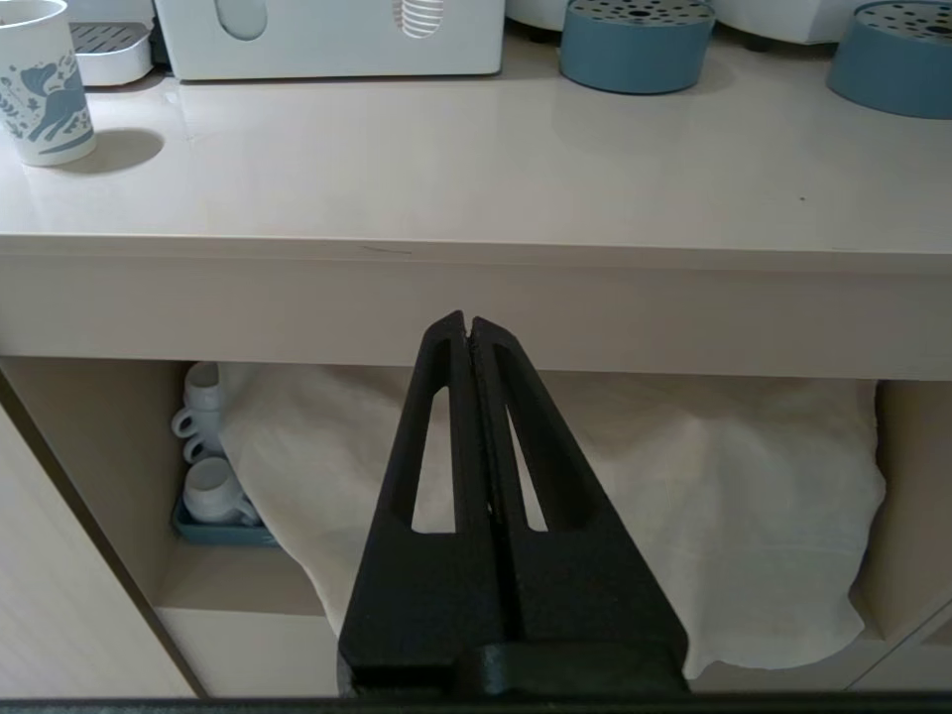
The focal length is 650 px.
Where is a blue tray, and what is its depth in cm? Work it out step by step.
Pixel: (201, 534)
Edges: (172, 515), (259, 546)
Apparent span = sqrt((259 - 172)**2 + (546 - 515)**2) = 92 px
Real span ~ 10.8 cm
Depth = focal length * real span / apparent span = 650 * 10.8 / 92 = 76.3 cm
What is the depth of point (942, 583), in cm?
62.1
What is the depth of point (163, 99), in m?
0.530
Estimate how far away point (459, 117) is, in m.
0.494
